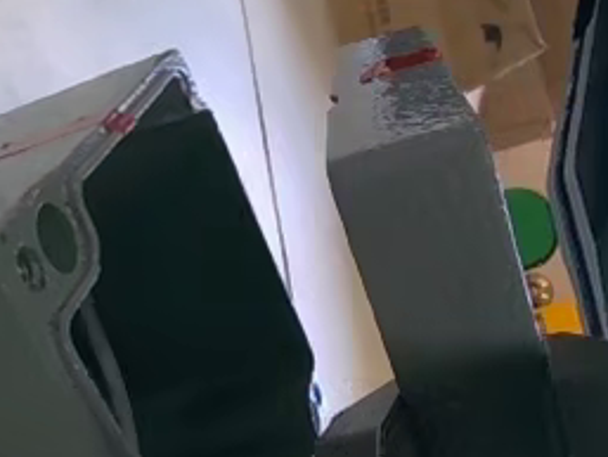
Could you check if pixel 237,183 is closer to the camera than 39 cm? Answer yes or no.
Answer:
yes
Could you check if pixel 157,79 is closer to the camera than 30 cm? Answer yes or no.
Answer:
yes
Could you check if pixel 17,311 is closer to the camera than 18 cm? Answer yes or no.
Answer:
yes
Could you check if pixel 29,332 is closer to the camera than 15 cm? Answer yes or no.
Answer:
yes
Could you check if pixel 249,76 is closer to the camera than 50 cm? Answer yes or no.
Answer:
yes
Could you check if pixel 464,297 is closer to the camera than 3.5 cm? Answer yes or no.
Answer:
no
